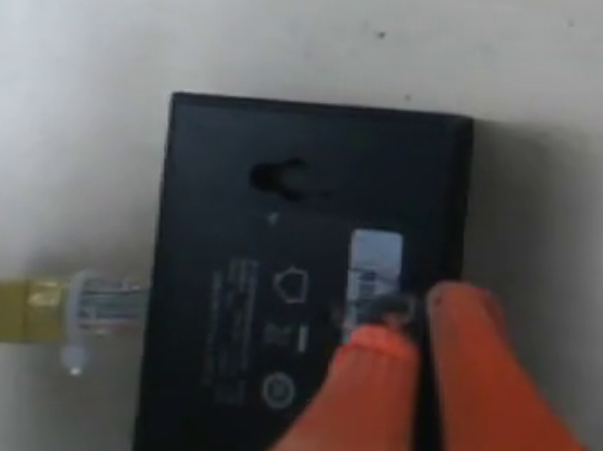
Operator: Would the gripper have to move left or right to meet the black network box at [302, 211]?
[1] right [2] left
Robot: 2
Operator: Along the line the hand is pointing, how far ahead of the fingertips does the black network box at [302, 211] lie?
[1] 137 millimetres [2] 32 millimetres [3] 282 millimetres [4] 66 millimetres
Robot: 2
